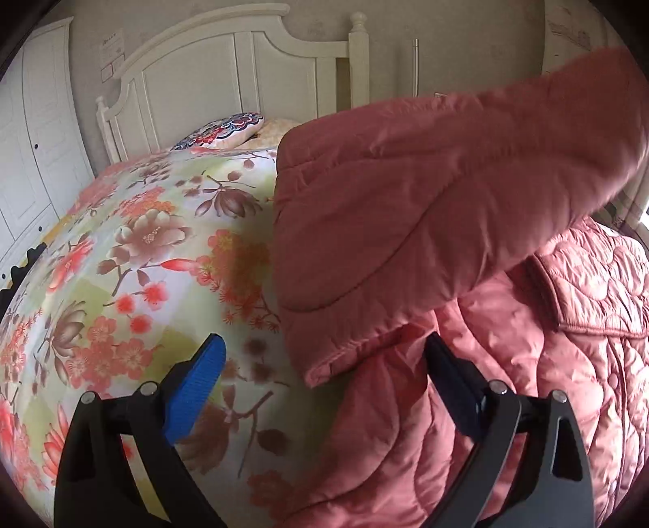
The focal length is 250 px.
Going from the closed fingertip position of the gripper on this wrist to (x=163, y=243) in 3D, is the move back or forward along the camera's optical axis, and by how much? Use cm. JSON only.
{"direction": "forward", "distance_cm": 4.4}

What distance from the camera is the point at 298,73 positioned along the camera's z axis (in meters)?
0.716

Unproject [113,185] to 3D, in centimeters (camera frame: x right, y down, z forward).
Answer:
(-31.9, -12.4, 26.8)

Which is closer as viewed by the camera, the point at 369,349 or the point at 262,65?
the point at 369,349

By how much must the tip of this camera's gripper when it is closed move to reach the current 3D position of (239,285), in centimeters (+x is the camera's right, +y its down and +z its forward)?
(-6.0, -2.1, 4.3)

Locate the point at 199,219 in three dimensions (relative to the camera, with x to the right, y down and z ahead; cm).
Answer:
(-10.9, -4.2, 20.0)

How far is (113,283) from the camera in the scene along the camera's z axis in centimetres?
14.0

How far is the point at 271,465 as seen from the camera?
0.097 metres

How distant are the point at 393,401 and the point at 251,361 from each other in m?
0.086

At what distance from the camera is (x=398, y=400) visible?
92 mm

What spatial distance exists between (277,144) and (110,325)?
27.10 inches

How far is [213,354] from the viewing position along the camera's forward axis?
97mm

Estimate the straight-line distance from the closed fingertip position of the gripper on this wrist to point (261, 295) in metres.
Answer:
0.062

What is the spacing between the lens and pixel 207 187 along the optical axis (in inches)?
8.99

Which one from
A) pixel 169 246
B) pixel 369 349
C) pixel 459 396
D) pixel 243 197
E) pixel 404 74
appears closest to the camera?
pixel 459 396

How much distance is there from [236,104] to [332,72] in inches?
15.68

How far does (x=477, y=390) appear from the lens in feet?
0.213

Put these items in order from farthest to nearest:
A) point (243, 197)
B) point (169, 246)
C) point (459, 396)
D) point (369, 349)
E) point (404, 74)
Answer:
point (404, 74) > point (243, 197) > point (169, 246) > point (369, 349) > point (459, 396)

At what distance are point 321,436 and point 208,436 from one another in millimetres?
61

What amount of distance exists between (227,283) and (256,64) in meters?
0.948

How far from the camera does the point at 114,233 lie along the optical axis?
17.7 cm

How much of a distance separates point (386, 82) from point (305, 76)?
298 millimetres

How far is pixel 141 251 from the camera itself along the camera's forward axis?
0.538ft

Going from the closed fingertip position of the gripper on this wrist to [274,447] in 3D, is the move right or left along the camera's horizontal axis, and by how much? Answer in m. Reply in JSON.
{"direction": "left", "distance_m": 0.025}

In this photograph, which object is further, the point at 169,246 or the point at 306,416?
the point at 169,246

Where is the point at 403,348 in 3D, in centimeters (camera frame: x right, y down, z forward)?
(3.6, 3.6, 10.3)

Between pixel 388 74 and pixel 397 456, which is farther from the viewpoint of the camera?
pixel 388 74
